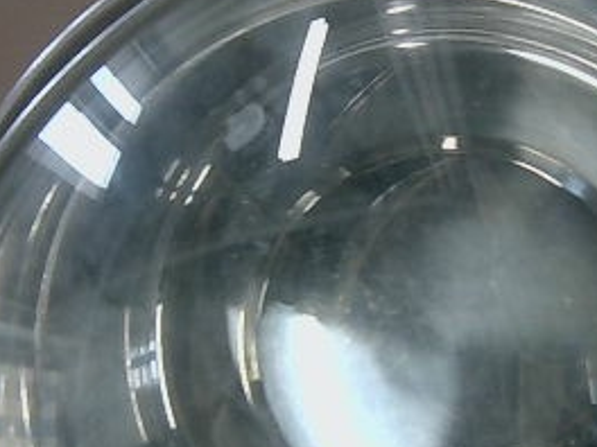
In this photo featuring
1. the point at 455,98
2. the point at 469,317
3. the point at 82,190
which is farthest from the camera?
the point at 469,317

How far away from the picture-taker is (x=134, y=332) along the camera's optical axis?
0.249 m

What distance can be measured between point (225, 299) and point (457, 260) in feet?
0.199

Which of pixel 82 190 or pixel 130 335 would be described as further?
pixel 130 335

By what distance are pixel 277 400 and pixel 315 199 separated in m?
0.055

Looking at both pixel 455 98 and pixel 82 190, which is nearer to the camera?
pixel 82 190

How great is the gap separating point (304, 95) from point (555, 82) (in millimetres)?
58

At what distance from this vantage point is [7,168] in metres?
0.206

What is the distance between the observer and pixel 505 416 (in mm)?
278

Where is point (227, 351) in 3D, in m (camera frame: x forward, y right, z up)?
(0.268, -0.018, -0.032)

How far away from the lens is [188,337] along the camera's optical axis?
0.854ft

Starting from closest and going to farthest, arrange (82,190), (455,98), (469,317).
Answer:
(82,190), (455,98), (469,317)

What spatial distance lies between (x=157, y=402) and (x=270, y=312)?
3.6cm

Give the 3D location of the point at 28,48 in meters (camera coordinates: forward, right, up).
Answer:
(0.402, -0.097, 0.064)

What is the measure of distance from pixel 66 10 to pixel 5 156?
0.204 metres

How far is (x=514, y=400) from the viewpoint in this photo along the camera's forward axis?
0.909ft

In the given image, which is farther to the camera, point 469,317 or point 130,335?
point 469,317

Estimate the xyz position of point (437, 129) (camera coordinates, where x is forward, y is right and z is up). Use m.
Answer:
(0.256, 0.034, 0.023)

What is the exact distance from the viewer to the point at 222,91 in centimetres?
22.5

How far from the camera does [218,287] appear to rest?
0.261m

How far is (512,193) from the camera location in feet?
0.870

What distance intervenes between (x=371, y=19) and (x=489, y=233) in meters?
0.075

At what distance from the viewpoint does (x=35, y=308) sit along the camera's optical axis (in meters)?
0.226
